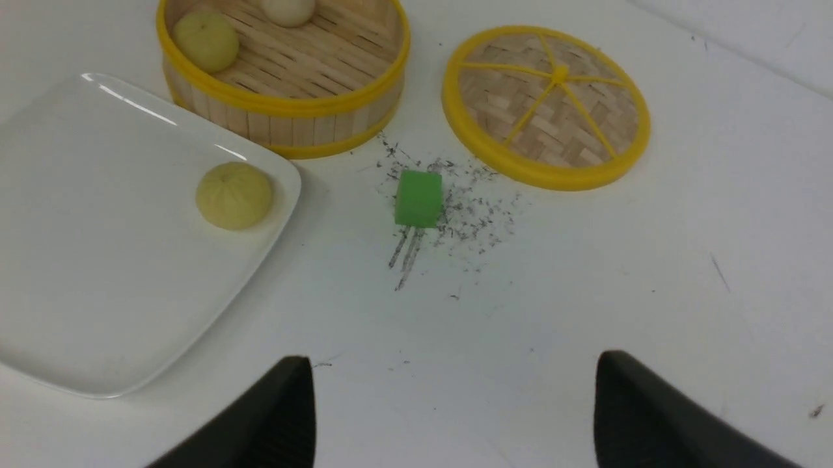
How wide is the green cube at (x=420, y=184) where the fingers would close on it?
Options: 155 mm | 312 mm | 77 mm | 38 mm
38 mm

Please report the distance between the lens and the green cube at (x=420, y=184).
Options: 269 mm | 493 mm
493 mm

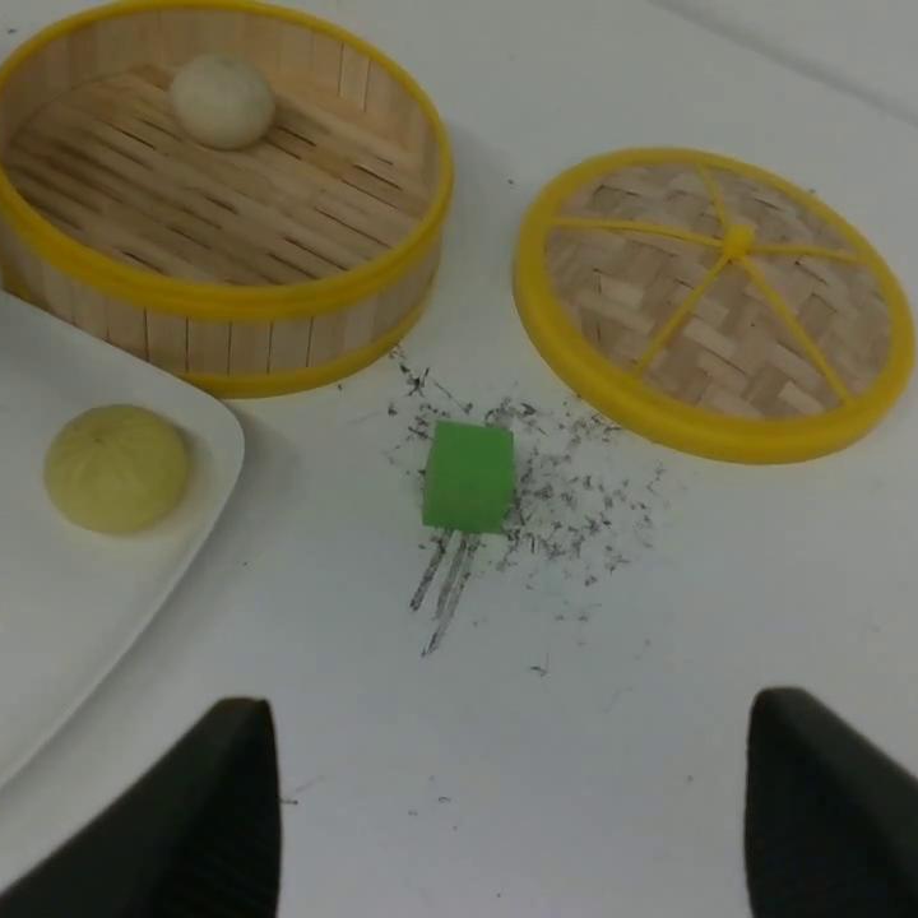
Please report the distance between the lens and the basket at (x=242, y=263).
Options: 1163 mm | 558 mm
558 mm

